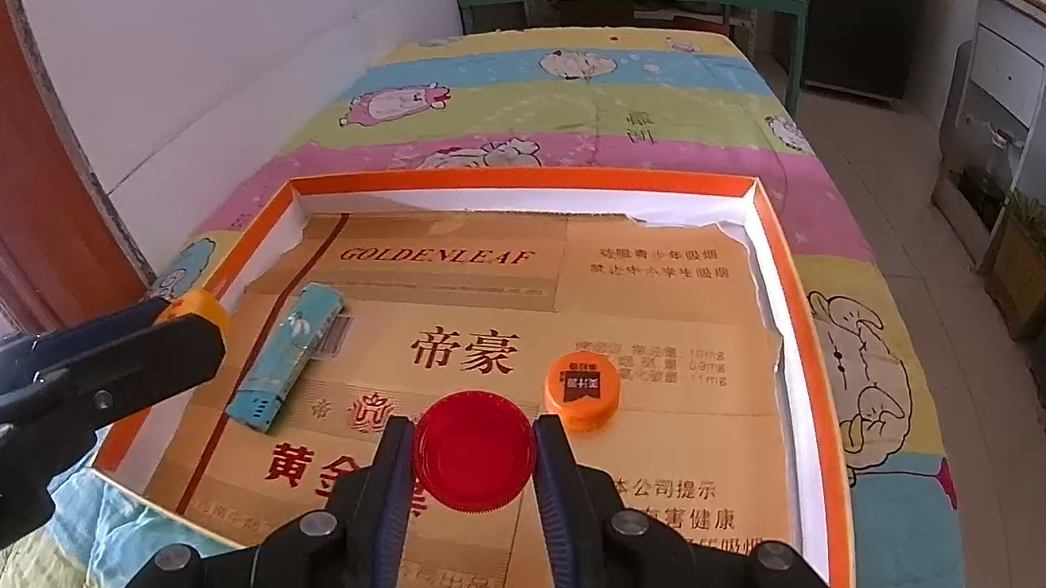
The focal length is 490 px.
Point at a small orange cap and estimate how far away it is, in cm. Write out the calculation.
Pixel: (581, 385)
Edge pixels: (544, 391), (620, 391)
Size in pixels = 620 - 544 = 76 px
Actual size ≈ 2.9 cm
Depth = focal length · actual size / size in pixels = 490 · 2.9 / 76 = 18.7 cm
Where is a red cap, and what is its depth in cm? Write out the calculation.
Pixel: (474, 442)
Edge pixels: (473, 391), (473, 512)
Size in pixels = 512 - 391 = 121 px
Actual size ≈ 2.9 cm
Depth = focal length · actual size / size in pixels = 490 · 2.9 / 121 = 11.7 cm
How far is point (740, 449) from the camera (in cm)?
16.4
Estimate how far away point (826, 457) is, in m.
0.132
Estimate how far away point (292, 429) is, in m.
0.204
